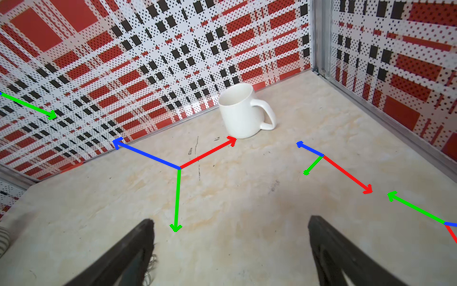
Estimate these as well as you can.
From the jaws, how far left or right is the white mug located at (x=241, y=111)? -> right: 24 millimeters
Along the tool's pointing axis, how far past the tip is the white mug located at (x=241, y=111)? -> 246 millimeters
